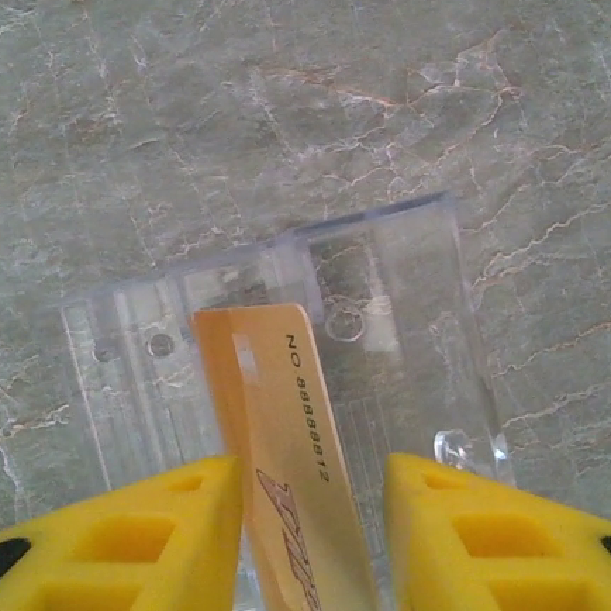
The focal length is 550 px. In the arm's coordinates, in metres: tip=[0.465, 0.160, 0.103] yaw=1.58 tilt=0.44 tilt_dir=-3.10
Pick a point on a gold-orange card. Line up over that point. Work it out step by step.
Gold-orange card: pixel (278, 404)
Going straight down, the gripper lands at: (313, 479)
Error right in the image ≈ -0.007 m
Error up in the image ≈ 0.011 m
Image right, in the arm's axes = (cos(yaw), sin(yaw)) = (cos(1.58), sin(1.58)) = (-0.009, 1.000)
Image up, in the arm's axes = (-sin(yaw), cos(yaw)) = (-1.000, -0.009)
Move = error right × image right + error up × image up = -0.007 × (-0.009, 1.000) + 0.011 × (-1.000, -0.009) = (-0.011, -0.007) m
Target = tip + move = (0.465, 0.160) + (-0.011, -0.007) = (0.454, 0.153) m
Length of the move = √((-0.011)² + (-0.007)²) = 0.013 m
Lined up already (within 0.02 m)? 0.013 < 0.02, so yes
